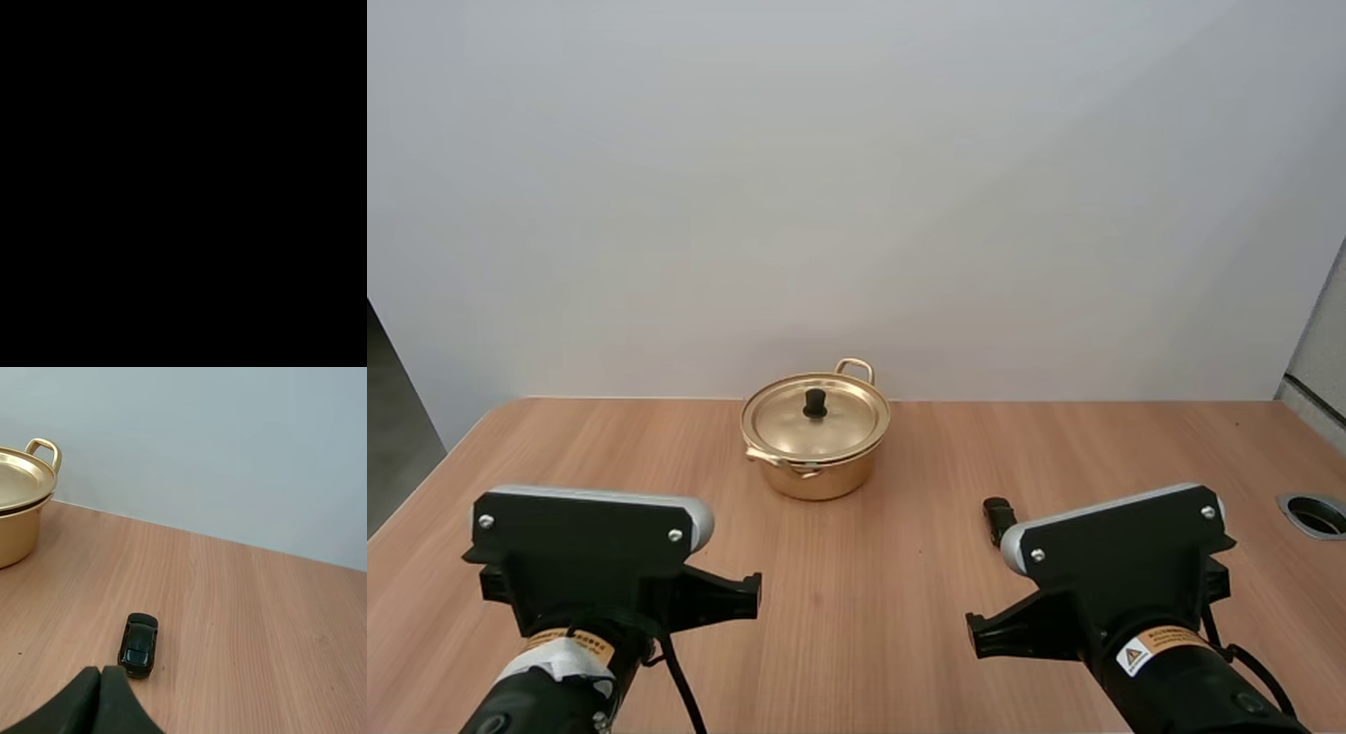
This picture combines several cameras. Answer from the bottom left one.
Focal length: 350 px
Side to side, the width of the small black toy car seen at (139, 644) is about 0.027 m.
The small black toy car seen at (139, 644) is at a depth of 0.270 m.
